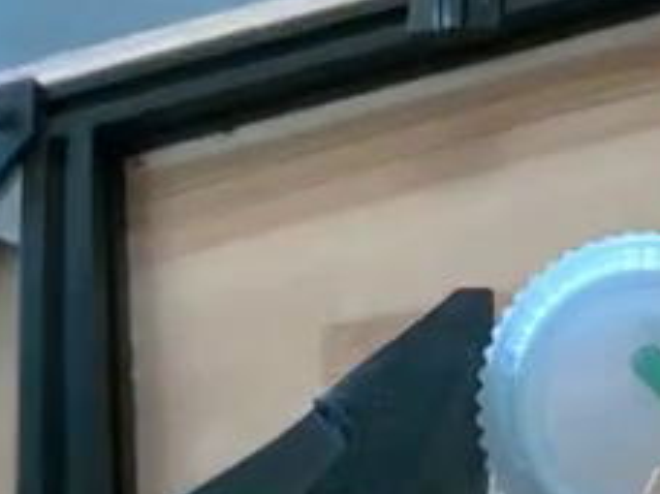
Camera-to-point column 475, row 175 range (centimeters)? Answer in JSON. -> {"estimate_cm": 26.3}
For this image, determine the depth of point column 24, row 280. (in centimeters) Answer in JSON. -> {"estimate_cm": 27.4}
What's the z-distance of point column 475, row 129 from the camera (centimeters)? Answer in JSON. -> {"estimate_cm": 26.9}
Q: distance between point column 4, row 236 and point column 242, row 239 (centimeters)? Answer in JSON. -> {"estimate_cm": 6.4}
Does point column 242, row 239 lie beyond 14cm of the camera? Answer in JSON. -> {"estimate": true}
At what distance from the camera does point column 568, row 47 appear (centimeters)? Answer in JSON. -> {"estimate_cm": 27.0}
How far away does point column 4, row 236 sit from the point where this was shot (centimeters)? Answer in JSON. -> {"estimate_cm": 28.6}
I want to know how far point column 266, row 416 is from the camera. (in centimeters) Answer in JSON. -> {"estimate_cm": 25.4}
